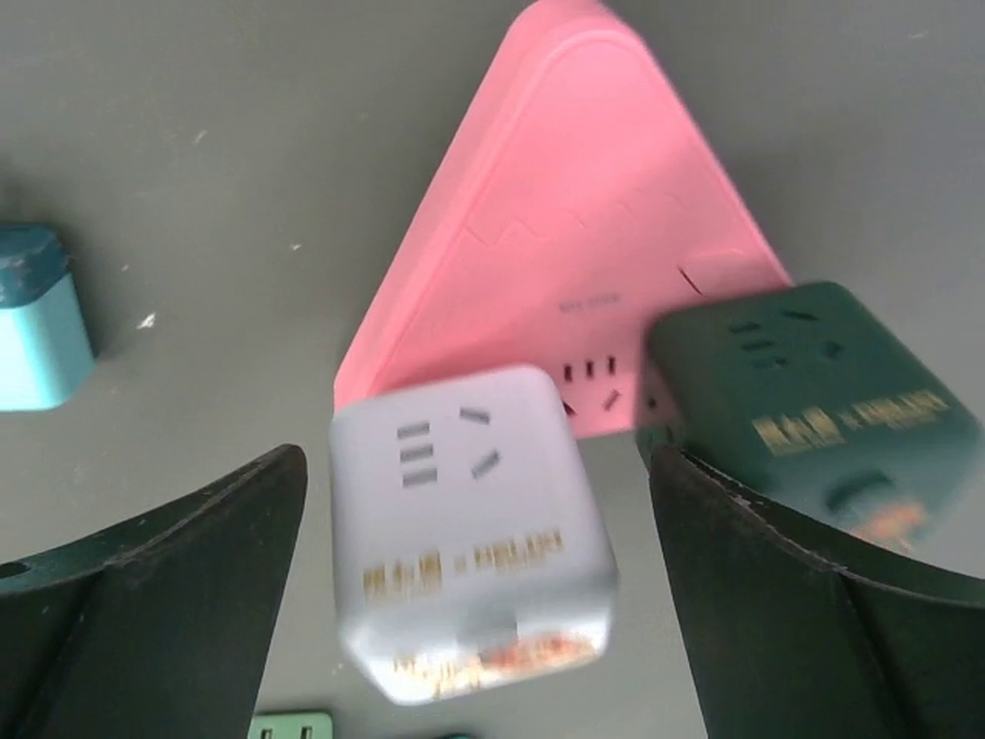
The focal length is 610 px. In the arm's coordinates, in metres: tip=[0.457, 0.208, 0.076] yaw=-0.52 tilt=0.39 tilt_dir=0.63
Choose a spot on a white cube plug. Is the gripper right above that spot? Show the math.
White cube plug: at (470, 531)
Spot straight below the gripper: (477, 456)
Gap right in the picture ≈ -0.006 m
Gap up in the picture ≈ 0.005 m (measured parallel to the ground, though from here the point appears below the landing spot)
Picture right, in the arm's axes = (cos(yaw), sin(yaw)) = (cos(-0.52), sin(-0.52)) = (0.868, -0.497)
Picture up, in the arm's axes = (-sin(yaw), cos(yaw)) = (0.497, 0.868)
Move = gap right × picture right + gap up × picture up = -0.006 × (0.868, -0.497) + 0.005 × (0.497, 0.868) = (-0.003, 0.007) m
Target = tip + move = (0.457, 0.208) + (-0.003, 0.007) = (0.454, 0.215) m
Length of the move = √((-0.003)² + 0.007²) = 0.008 m
Lined up (within 0.02 m)? 0.008 < 0.02, so yes
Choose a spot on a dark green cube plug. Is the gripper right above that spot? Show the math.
Dark green cube plug: at (816, 401)
Spot straight below the gripper: (477, 456)
Gap right in the picture ≈ 0.070 m
Gap up in the picture ≈ 0.023 m
Picture right, in the arm's axes = (cos(yaw), sin(yaw)) = (cos(-0.52), sin(-0.52)) = (0.868, -0.497)
Picture up, in the arm's axes = (-sin(yaw), cos(yaw)) = (0.497, 0.868)
Move = gap right × picture right + gap up × picture up = 0.070 × (0.868, -0.497) + 0.023 × (0.497, 0.868) = (0.072, -0.015) m
Target = tip + move = (0.457, 0.208) + (0.072, -0.015) = (0.529, 0.193) m
Length of the move = √(0.072² + (-0.015)²) = 0.074 m
Lined up (within 0.02 m)? 0.074 ≥ 0.02, so no
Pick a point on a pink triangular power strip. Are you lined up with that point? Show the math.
Pink triangular power strip: at (570, 231)
Spot straight below the gripper: (477, 456)
Gap right in the picture ≈ 0.024 m
Gap up in the picture ≈ 0.051 m
Picture right, in the arm's axes = (cos(yaw), sin(yaw)) = (cos(-0.52), sin(-0.52)) = (0.868, -0.497)
Picture up, in the arm's axes = (-sin(yaw), cos(yaw)) = (0.497, 0.868)
Move = gap right × picture right + gap up × picture up = 0.024 × (0.868, -0.497) + 0.051 × (0.497, 0.868) = (0.046, 0.032) m
Target = tip + move = (0.457, 0.208) + (0.046, 0.032) = (0.503, 0.240) m
Length of the move = √(0.046² + 0.032²) = 0.056 m
Lined up (within 0.02 m)? 0.056 ≥ 0.02, so no
